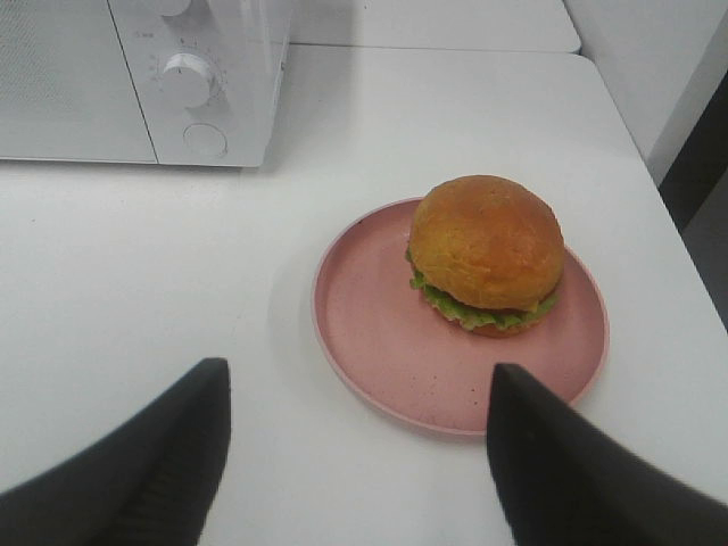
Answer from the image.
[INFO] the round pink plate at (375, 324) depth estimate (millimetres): 405
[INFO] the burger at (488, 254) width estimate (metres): 0.100
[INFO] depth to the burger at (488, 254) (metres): 0.353
